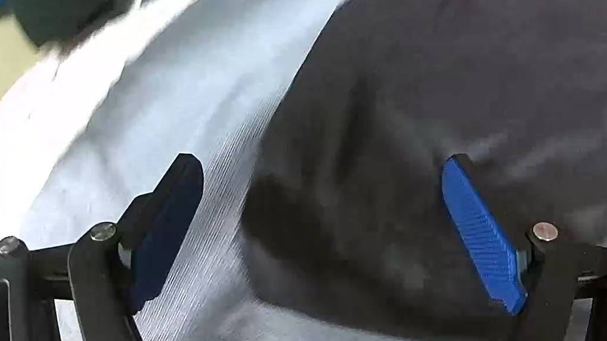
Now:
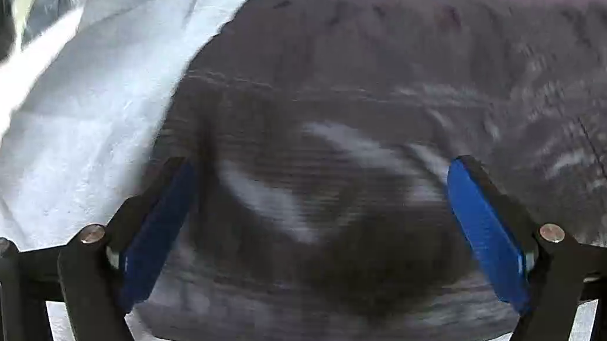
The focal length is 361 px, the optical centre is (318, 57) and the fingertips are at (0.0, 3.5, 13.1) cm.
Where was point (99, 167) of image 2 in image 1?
[218, 118]
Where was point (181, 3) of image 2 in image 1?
out of view
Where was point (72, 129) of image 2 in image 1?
[193, 81]
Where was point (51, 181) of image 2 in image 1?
[161, 131]
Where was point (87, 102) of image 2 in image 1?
[212, 54]
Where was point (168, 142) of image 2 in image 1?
[296, 94]
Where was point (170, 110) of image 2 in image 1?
[305, 62]
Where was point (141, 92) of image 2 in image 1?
[275, 44]
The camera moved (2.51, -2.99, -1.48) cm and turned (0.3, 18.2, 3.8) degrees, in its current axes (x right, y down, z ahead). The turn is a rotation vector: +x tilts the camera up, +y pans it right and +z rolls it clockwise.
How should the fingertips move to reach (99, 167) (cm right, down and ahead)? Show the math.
Same point in image 1: (218, 118)
Lens distortion: too large to triangulate
Estimated depth ~ 20.0 cm
Right of the camera ~ -14.6 cm
Down from the camera ~ 7.3 cm
From the fingertips = (right, down, depth) - fingertips = (-14.6, 7.3, 20.0) - (0.0, 3.5, 13.1) = (-14.6, 3.8, 6.9) cm
Between the fingers? no
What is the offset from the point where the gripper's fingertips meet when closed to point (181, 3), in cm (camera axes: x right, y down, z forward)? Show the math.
Same point in image 1: out of view, so can't triangulate
Estimated depth ~ 34.3 cm
Right of the camera ~ -13.8 cm
Down from the camera ~ -5.5 cm
From the fingertips = (right, down, depth) - fingertips = (-13.8, -5.5, 34.3) - (0.0, 3.5, 13.1) = (-13.8, -9.0, 21.2) cm
Between the fingers? no
